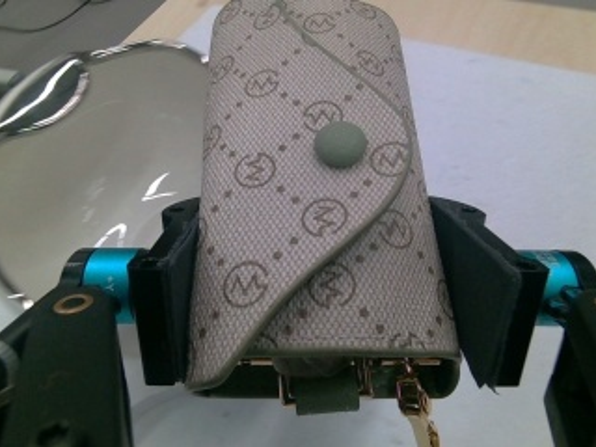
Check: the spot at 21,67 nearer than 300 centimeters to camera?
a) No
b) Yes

b

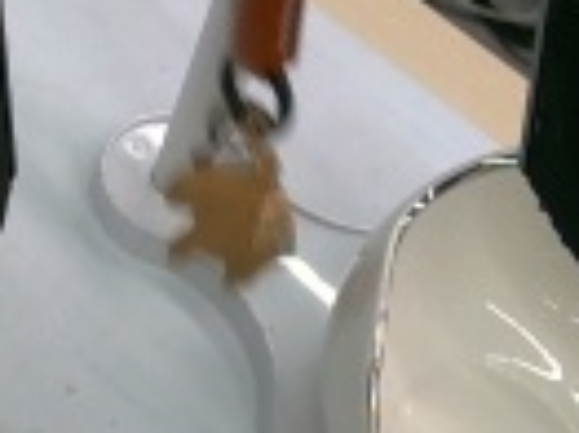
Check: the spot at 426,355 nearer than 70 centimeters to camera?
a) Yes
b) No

a

